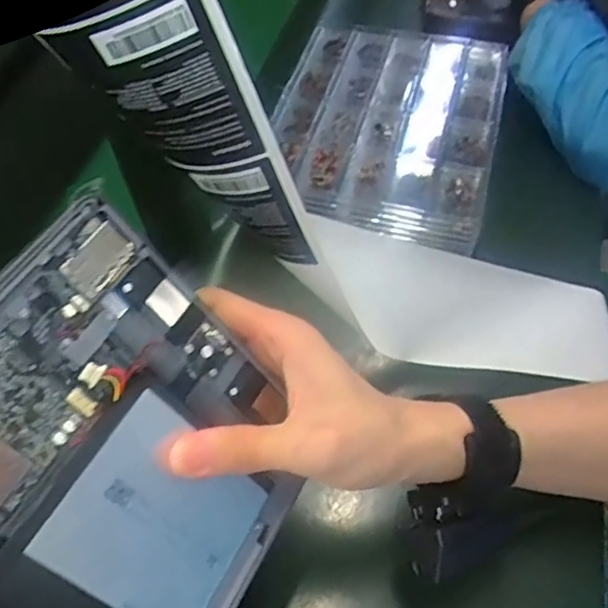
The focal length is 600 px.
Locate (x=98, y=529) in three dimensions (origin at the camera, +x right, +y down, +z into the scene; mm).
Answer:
(-78, 85, 226)

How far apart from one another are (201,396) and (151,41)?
0.496 ft

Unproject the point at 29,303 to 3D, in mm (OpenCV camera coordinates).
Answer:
(-98, 0, 213)

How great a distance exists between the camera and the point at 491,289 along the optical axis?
0.493m

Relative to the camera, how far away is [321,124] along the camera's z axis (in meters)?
0.562

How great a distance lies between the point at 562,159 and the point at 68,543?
1.775 feet

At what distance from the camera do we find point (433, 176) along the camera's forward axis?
520mm

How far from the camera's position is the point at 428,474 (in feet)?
1.015

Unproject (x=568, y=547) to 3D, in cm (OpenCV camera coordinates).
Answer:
(18.0, 16.6, 40.7)

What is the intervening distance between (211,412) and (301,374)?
0.045 m

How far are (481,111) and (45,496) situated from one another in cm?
49.6

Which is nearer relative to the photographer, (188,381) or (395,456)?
(188,381)

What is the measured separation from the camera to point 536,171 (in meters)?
0.593

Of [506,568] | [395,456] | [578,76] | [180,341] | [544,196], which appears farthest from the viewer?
[544,196]

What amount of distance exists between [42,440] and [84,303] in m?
0.052

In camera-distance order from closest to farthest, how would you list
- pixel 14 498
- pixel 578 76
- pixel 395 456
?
1. pixel 14 498
2. pixel 395 456
3. pixel 578 76

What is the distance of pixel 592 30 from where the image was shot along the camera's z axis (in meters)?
0.546

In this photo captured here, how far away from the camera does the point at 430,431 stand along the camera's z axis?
29.7 cm

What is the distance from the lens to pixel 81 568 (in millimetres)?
221

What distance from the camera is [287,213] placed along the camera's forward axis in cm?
31.3

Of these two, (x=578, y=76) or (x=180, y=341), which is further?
(x=578, y=76)

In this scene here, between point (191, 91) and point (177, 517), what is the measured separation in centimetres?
18.4

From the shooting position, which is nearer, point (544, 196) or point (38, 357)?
point (38, 357)
